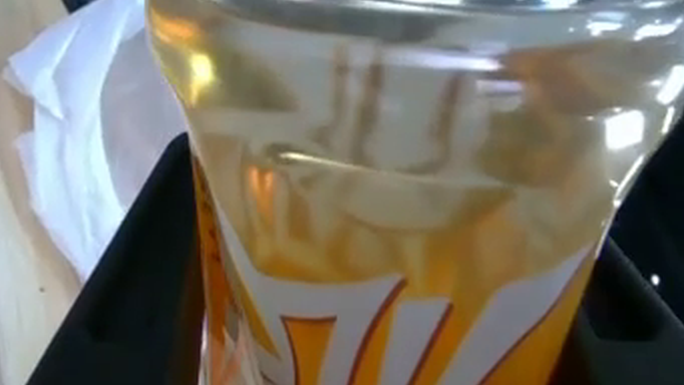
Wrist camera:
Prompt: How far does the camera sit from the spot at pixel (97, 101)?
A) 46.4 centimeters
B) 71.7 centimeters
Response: A)

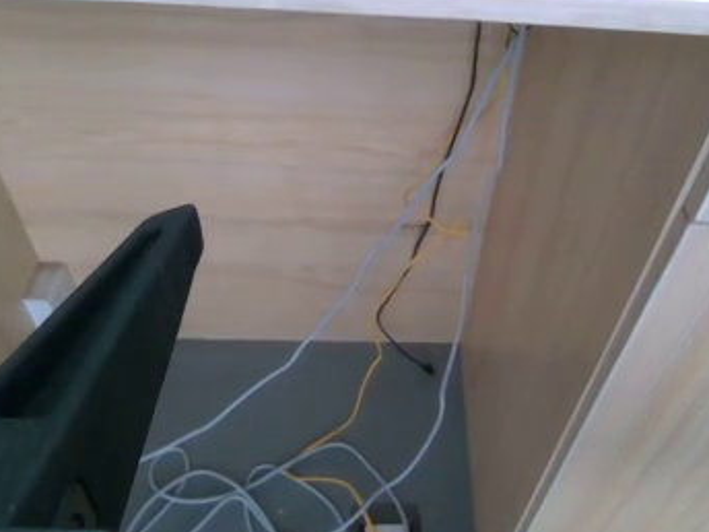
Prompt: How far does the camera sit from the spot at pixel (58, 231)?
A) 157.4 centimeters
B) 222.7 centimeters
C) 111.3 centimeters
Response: C)

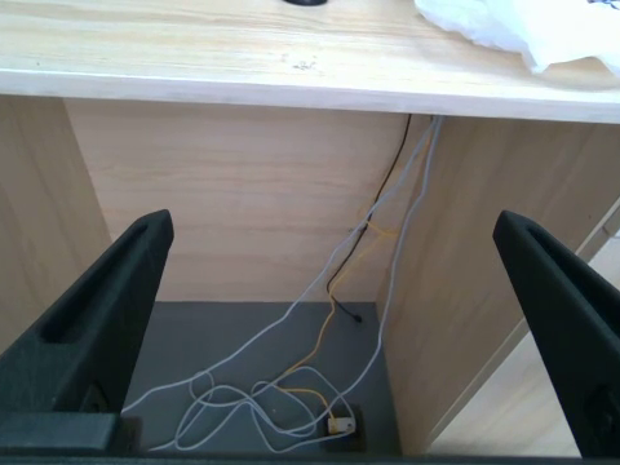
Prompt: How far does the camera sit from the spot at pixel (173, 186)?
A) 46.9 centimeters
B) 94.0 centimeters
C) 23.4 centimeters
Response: B)

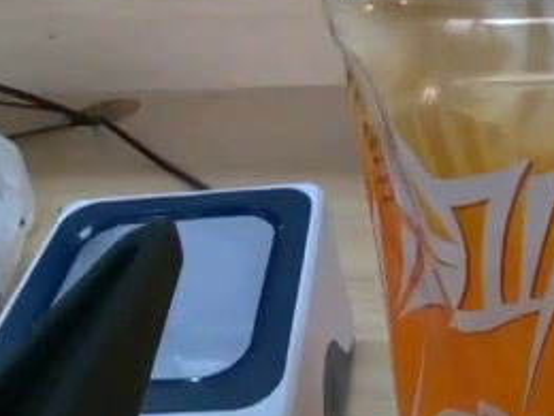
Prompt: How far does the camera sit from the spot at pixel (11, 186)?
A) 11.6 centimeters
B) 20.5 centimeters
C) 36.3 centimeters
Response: C)

